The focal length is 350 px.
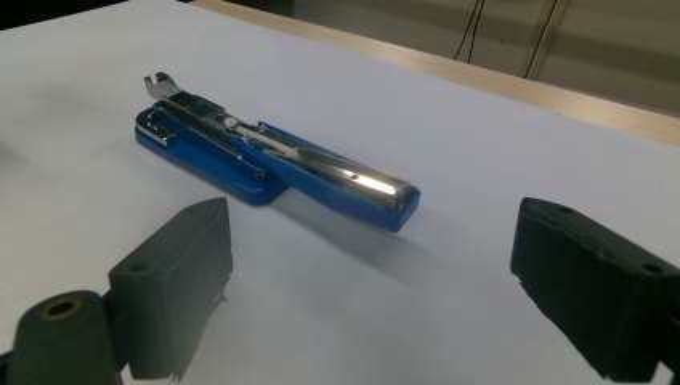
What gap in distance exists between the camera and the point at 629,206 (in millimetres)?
212

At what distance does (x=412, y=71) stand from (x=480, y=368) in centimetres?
28.2

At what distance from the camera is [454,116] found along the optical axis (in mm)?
288

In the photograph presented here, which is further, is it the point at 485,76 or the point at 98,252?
the point at 485,76

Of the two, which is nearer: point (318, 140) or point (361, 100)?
point (318, 140)

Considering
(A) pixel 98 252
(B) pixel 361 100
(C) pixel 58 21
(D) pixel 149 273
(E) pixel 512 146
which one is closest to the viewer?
(D) pixel 149 273

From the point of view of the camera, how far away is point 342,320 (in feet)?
0.520

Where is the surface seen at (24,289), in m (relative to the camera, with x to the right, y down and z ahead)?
(-0.153, 0.048, 0.168)

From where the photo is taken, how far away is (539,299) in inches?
3.44

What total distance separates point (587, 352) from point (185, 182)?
0.721 feet

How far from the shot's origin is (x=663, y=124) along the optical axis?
12.69 inches

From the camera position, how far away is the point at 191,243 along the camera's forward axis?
2.86 inches

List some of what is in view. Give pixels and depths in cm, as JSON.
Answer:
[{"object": "stapler", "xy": [275, 156], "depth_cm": 19.5}]

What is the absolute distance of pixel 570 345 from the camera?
150 millimetres

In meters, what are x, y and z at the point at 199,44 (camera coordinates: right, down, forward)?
(-0.160, -0.169, 0.396)

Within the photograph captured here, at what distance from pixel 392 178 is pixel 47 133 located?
0.269 m

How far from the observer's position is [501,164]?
242 millimetres

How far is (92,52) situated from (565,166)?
470 millimetres
